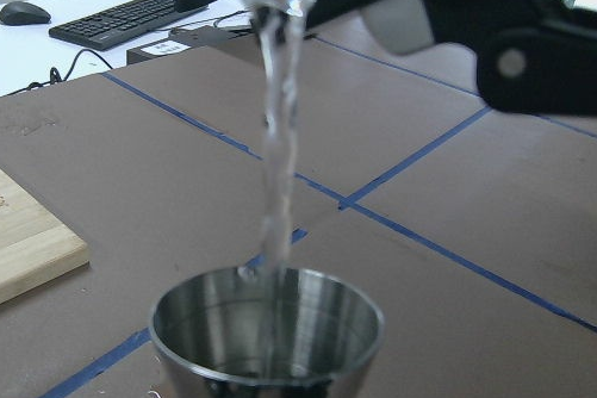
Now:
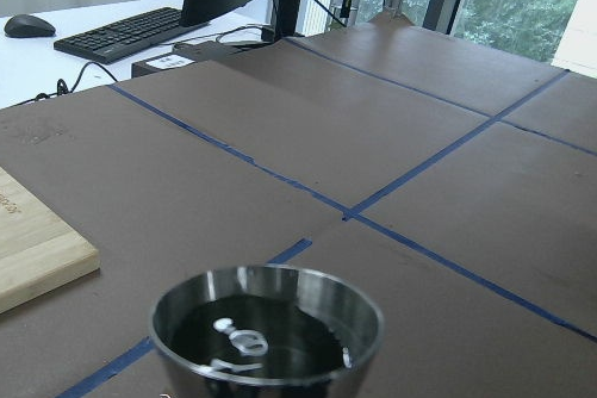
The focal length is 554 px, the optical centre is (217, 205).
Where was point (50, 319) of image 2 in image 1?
[37, 316]
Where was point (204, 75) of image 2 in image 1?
[200, 62]
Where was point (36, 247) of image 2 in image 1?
[23, 241]
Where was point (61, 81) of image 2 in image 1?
[54, 69]
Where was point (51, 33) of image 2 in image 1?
[46, 20]
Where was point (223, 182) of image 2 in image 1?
[217, 172]
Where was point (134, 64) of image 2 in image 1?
[128, 51]
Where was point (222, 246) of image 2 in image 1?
[214, 237]
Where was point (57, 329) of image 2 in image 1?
[44, 326]
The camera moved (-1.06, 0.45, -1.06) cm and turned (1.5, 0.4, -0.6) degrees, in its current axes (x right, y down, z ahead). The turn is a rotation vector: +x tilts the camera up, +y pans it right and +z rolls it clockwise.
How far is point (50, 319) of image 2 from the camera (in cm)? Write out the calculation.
Match in image 1: (37, 316)
Lens distortion: small
Without the rotation = (37, 316) rotated by (-1.5, -0.4, 0.6) degrees = (30, 330)
Parallax in x = 30 − 50 = -20 px
Pixels from centre = 30 − 217 = -187 px
Depth = (focal length × move right − pixels from centre × move ahead) ÷ parallax = (554 × (-1.06) − (-187) × (-1.06)) ÷ (-20) = (-587.24 − 198.22) ÷ (-20) = -785.46 ÷ (-20) = 39.3 cm
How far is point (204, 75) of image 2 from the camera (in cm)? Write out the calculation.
Match in image 1: (200, 62)
Lens distortion: small
Without the rotation = (200, 62) rotated by (-1.5, -0.4, 0.6) degrees = (198, 77)
Parallax in x = 198 − 204 = -6 px, too small to triangulate
Estimated depth ≈ 83.9 cm
